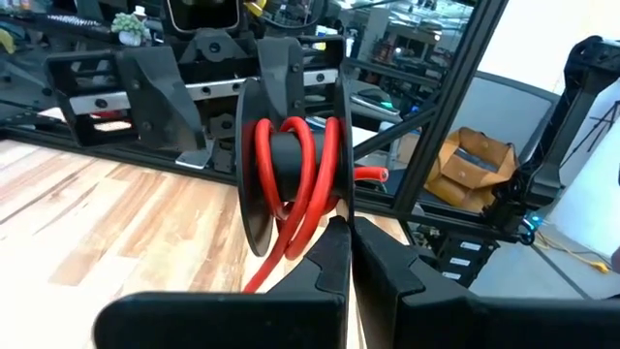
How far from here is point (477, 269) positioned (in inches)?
27.48

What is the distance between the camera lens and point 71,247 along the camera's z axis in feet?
1.222

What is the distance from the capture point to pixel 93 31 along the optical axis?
168.4 centimetres

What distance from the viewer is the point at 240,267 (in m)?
0.416

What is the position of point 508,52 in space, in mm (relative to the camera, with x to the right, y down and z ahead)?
(1341, -858, 2133)

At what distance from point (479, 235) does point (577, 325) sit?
72.2cm

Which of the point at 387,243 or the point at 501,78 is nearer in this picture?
the point at 387,243

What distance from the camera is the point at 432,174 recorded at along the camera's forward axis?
5.096ft

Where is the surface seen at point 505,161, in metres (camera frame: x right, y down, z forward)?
(0.831, -0.071, 1.345)

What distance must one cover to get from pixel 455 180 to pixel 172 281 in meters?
1.376

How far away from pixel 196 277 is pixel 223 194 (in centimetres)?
20.5

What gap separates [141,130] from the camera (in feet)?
0.609

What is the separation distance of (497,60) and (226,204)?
2344 mm

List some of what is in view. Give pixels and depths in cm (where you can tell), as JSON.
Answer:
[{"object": "glossy red cord", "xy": [306, 184]}, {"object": "matt black plastic spool", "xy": [258, 166], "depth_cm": 11.7}]

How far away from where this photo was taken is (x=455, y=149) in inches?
59.23

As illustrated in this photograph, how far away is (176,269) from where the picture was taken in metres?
0.385

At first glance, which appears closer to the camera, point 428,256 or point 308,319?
point 308,319

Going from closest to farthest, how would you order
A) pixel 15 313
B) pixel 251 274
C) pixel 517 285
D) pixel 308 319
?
pixel 308 319, pixel 15 313, pixel 251 274, pixel 517 285
